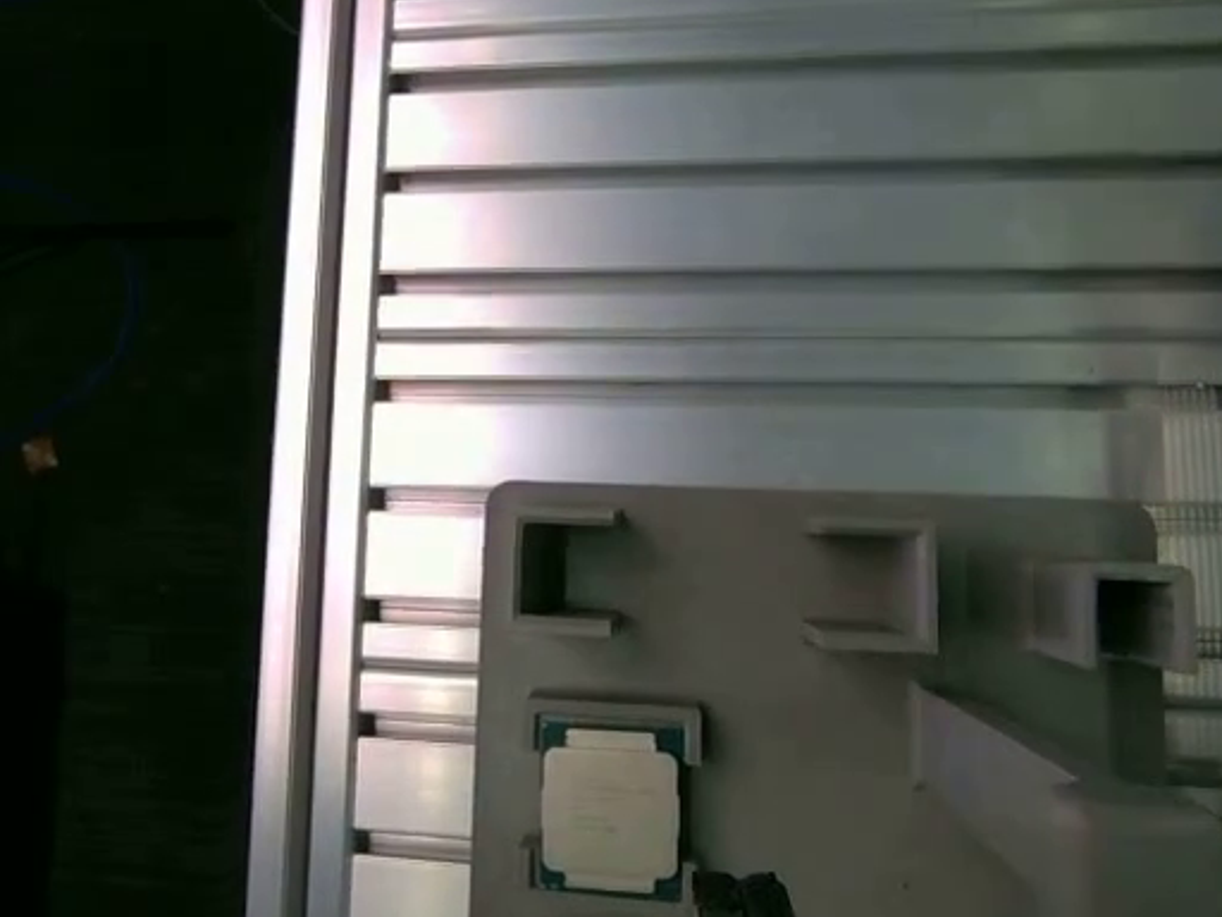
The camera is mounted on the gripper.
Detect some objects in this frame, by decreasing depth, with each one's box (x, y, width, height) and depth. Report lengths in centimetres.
- gray plastic fixture: [513, 506, 108, 132], 30.9 cm
- gray plastic fixture: [802, 516, 136, 138], 30.8 cm
- gray plastic fixture: [1022, 561, 174, 112], 26.5 cm

